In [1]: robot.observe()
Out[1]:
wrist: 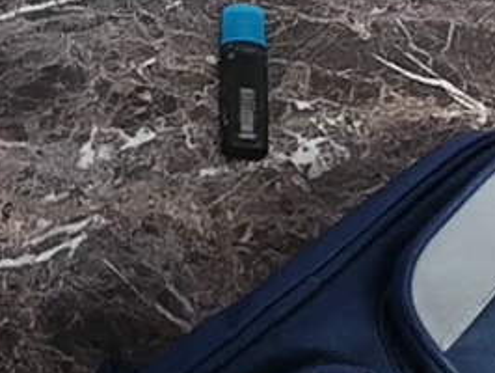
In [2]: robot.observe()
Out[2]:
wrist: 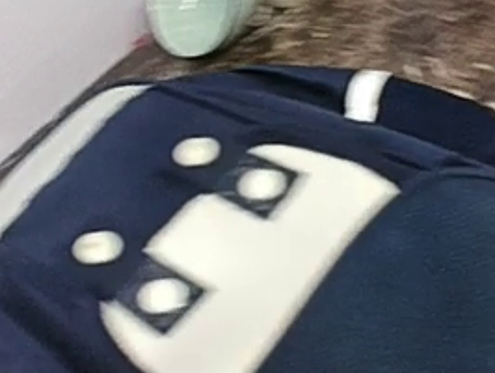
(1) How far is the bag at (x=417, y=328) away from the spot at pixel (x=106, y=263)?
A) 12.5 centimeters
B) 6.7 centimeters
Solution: A) 12.5 centimeters
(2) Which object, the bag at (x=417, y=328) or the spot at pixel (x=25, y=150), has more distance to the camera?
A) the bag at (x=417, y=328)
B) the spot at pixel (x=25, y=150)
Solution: B) the spot at pixel (x=25, y=150)
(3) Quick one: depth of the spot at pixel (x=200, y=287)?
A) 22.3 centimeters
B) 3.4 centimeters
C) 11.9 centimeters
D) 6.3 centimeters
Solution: A) 22.3 centimeters
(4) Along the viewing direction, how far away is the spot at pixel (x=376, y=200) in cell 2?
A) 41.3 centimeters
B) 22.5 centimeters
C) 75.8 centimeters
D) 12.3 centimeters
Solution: B) 22.5 centimeters
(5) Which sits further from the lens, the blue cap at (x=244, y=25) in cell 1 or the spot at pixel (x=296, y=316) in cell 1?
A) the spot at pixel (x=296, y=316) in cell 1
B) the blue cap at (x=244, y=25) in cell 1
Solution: B) the blue cap at (x=244, y=25) in cell 1
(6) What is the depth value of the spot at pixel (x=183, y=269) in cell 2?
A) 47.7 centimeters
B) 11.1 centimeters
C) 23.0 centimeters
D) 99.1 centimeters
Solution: C) 23.0 centimeters
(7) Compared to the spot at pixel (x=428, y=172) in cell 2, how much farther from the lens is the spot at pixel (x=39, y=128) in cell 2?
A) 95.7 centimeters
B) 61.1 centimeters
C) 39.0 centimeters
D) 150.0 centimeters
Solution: C) 39.0 centimeters
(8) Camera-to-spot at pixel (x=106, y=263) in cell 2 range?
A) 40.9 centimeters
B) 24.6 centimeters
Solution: B) 24.6 centimeters
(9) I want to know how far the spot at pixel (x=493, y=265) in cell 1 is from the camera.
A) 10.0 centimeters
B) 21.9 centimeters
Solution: B) 21.9 centimeters
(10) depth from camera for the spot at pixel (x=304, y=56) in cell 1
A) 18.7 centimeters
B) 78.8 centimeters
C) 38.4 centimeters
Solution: C) 38.4 centimeters
